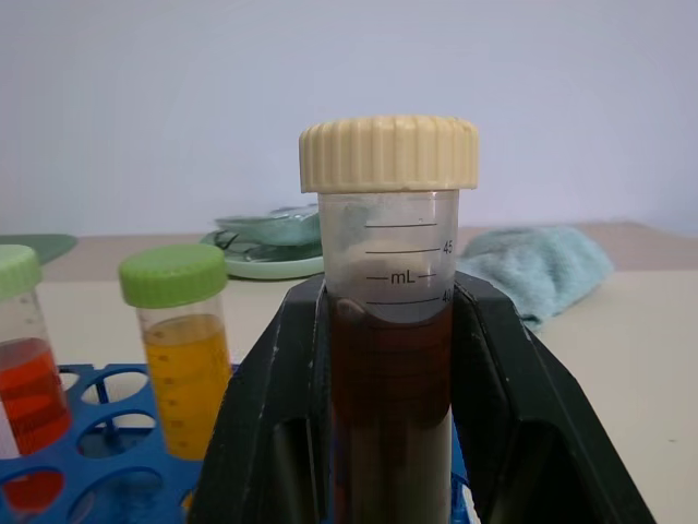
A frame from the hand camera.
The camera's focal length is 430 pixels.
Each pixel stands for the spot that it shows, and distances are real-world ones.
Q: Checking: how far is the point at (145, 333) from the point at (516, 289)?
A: approximately 29.4cm
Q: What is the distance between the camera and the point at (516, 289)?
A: approximately 35.4cm
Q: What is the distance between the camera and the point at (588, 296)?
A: approximately 38.7cm
